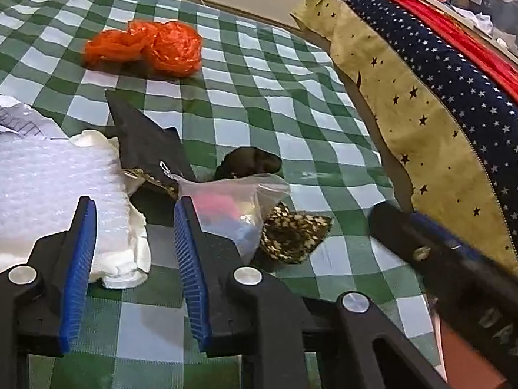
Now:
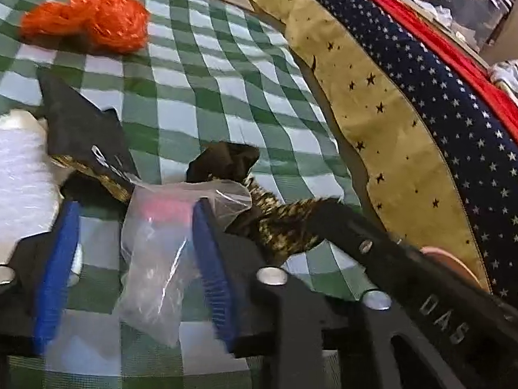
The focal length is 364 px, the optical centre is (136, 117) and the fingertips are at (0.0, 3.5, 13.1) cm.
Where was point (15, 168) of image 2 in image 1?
[93, 180]
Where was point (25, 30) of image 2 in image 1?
[87, 56]
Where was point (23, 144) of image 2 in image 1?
[98, 159]
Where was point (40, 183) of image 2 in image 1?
[115, 192]
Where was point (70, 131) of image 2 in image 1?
[139, 148]
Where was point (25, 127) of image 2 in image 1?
[97, 144]
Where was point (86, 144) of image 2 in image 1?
[153, 159]
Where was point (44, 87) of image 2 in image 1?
[113, 108]
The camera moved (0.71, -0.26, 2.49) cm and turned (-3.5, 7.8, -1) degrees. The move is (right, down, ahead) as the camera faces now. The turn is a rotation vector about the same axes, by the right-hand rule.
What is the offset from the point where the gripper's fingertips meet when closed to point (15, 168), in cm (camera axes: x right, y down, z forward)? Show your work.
In image 1: (93, 180)
Lens distortion: too large to triangulate
Estimated depth: about 15.9 cm
Right of the camera: about -5.6 cm
Down from the camera: about 2.4 cm
Offset = (right, down, depth) - fingertips = (-5.6, 2.4, 15.9) - (0.0, 3.5, 13.1) = (-5.6, -1.1, 2.8) cm
Would closing now pinch that exact spot? no
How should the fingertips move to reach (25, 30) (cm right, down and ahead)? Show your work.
In image 1: (87, 56)
Lens distortion: too large to triangulate
Estimated depth: about 30.8 cm
Right of the camera: about -10.0 cm
Down from the camera: about -7.8 cm
Offset = (right, down, depth) - fingertips = (-10.0, -7.8, 30.8) - (0.0, 3.5, 13.1) = (-10.0, -11.3, 17.7) cm
Would closing now pinch that exact spot? no
